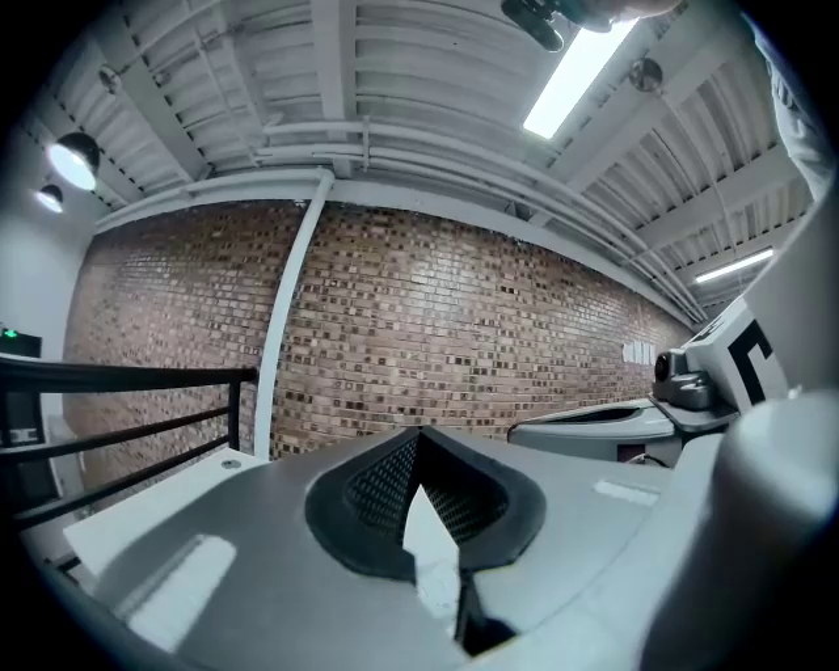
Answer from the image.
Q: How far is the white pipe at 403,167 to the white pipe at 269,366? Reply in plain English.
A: roughly 1.64 m
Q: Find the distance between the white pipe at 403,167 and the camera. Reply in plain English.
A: The white pipe at 403,167 sits about 1.23 m away.
